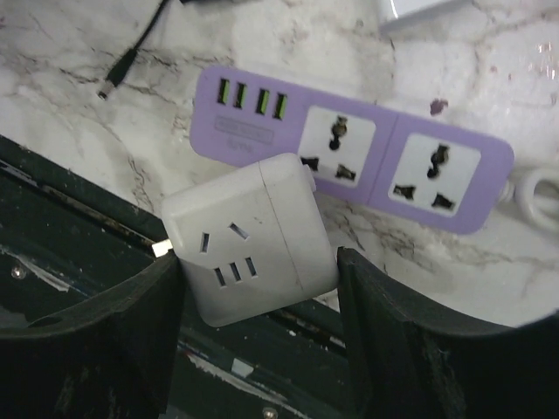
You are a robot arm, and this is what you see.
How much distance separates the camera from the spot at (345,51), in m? 0.186 meters
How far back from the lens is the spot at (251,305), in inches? 5.3 inches
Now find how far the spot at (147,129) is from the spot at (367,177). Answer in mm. 148 millimeters
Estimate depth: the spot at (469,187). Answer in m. 0.162 meters
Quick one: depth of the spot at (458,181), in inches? 6.4 inches
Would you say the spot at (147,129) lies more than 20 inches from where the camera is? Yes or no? no
